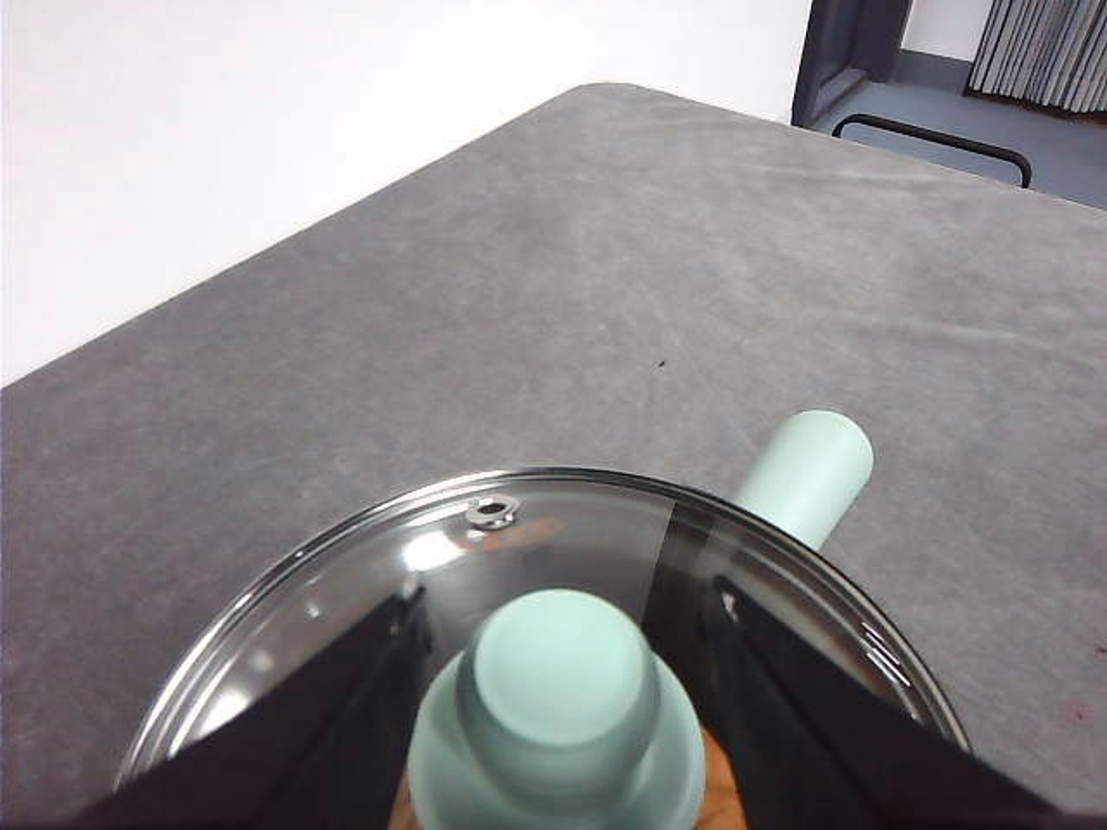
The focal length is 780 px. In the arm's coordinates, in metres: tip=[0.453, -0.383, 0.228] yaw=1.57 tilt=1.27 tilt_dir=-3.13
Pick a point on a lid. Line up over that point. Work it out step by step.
Lid: at (478, 540)
Where the gripper would land: (573, 611)
Offset right in the picture ≈ -0.025 m
Offset up in the picture ≈ 0.055 m
Picture right, in the arm's axes = (cos(yaw), sin(yaw)) = (cos(1.57), sin(1.57)) = (0.001, 1.000)
Picture up, in the arm's axes = (-sin(yaw), cos(yaw)) = (-1.000, 0.001)
Move = offset right × picture right + offset up × picture up = -0.025 × (0.001, 1.000) + 0.055 × (-1.000, 0.001) = (-0.055, -0.025) m
New position = tip + move = (0.453, -0.383) + (-0.055, -0.025) = (0.398, -0.408) m
Length of the move = √((-0.055)² + (-0.025)²) = 0.060 m
Lined up before moving (within 0.02 m)? 0.060 ≥ 0.02, so no
